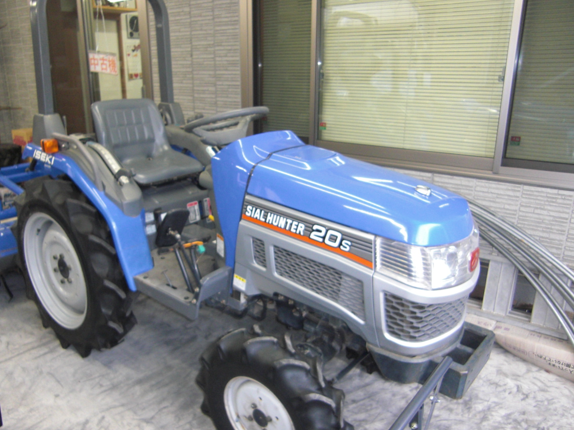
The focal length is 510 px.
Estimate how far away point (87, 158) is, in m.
2.389
